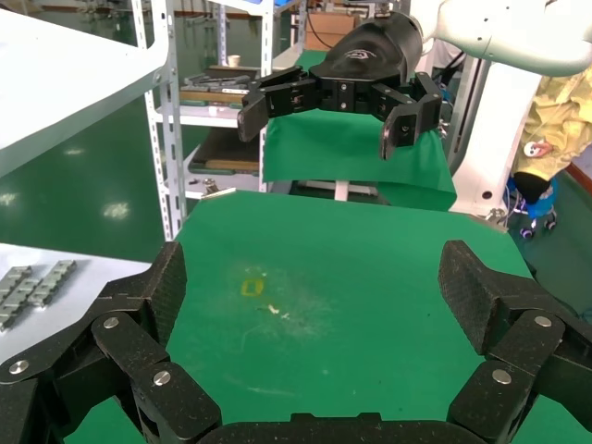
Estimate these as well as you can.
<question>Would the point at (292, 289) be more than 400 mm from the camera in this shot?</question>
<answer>Yes</answer>
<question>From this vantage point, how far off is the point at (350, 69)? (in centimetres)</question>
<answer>35.4 cm</answer>
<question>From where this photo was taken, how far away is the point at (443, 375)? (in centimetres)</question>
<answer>47.7 cm</answer>
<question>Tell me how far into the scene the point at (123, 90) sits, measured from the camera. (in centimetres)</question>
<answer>52.8 cm</answer>
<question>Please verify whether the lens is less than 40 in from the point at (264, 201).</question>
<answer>Yes</answer>
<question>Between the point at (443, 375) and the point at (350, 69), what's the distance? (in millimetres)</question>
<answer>360 mm</answer>
